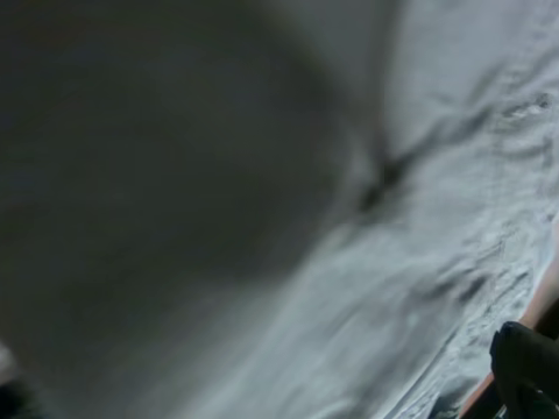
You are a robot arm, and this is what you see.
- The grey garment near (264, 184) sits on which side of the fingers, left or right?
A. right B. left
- B
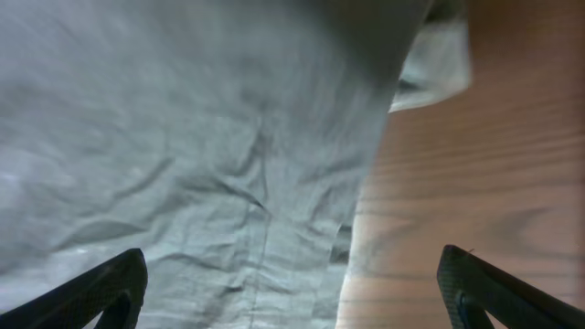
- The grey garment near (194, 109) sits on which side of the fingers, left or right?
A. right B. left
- B
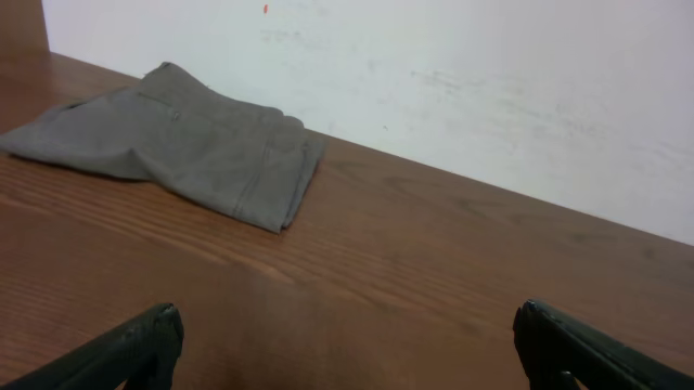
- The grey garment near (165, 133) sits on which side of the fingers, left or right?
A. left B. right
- A
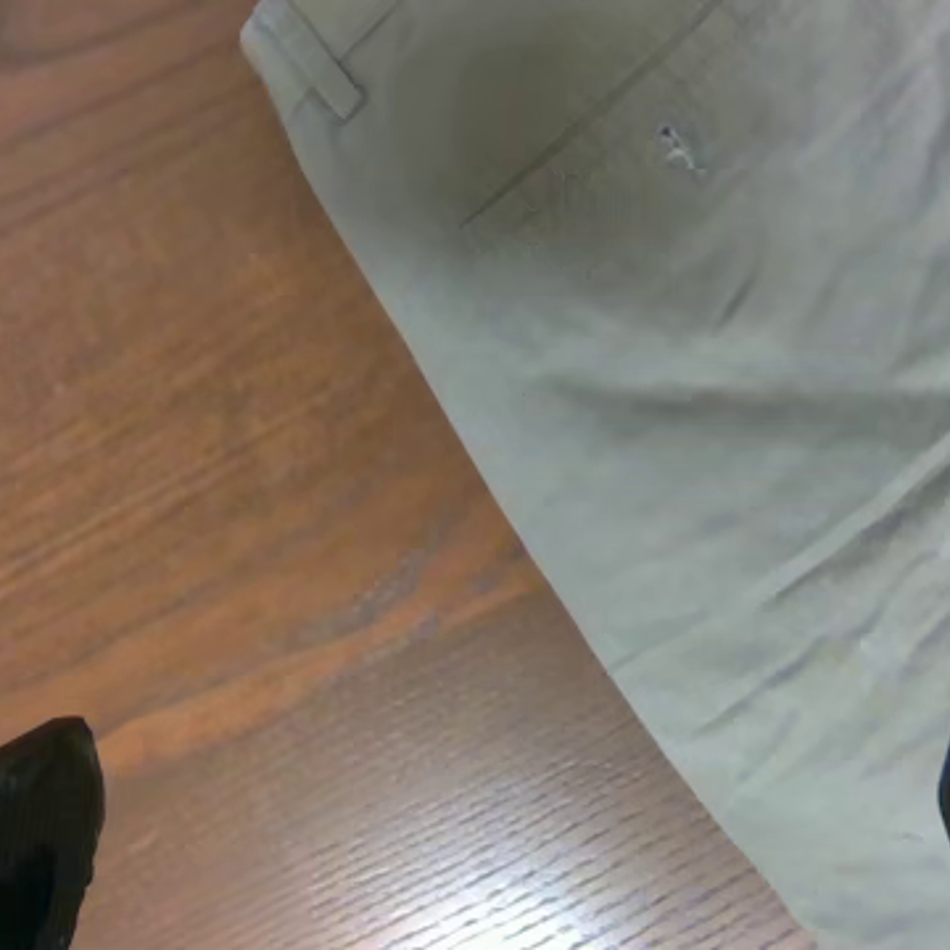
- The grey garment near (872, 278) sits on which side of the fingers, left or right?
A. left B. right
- B
